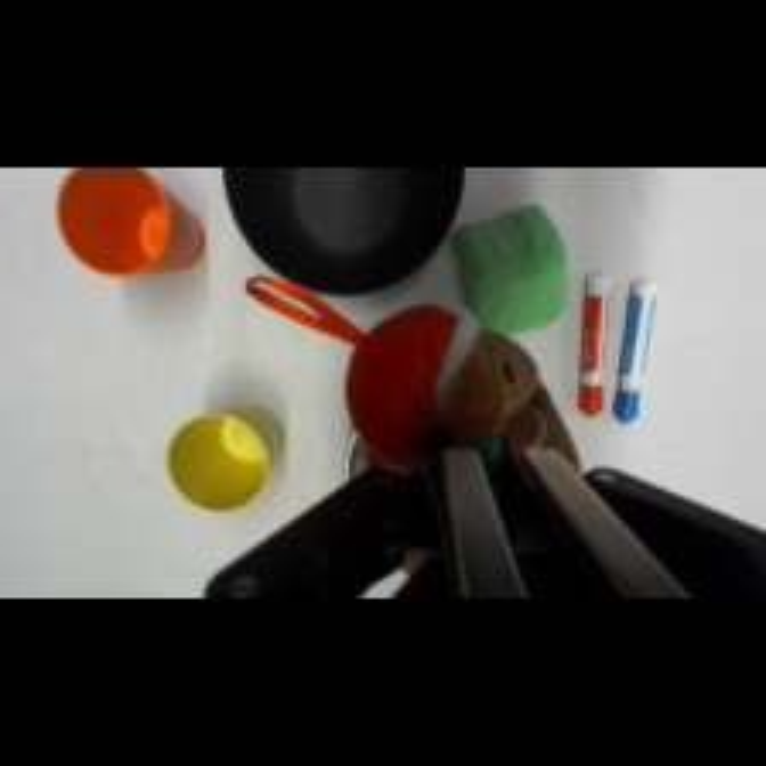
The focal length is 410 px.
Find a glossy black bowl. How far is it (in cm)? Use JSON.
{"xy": [326, 230], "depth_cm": 36.2}
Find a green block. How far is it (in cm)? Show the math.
Pixel: (514, 268)
Edge pixels: (498, 219), (533, 326)
Span in the image = √((533 - 498)² + (326 - 219)²) = 113 px
Real span ≈ 9.5 cm
Depth = focal length · real span / span in the image = 410 · 9.5 / 113 = 34.5 cm
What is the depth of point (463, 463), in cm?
10.9
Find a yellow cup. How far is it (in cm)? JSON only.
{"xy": [223, 459], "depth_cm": 38.9}
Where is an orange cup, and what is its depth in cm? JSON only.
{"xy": [117, 220], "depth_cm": 33.4}
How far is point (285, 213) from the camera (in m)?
0.351
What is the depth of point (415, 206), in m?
0.353
